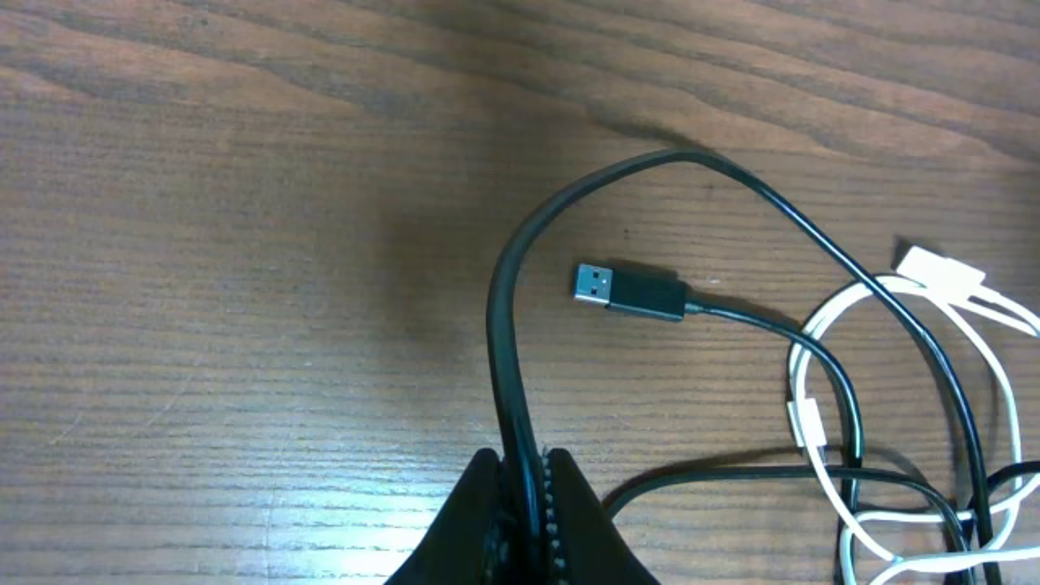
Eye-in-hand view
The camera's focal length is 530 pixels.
[request] is the black USB plug at column 644, row 294 over 0.026 metres wide
[reply] No
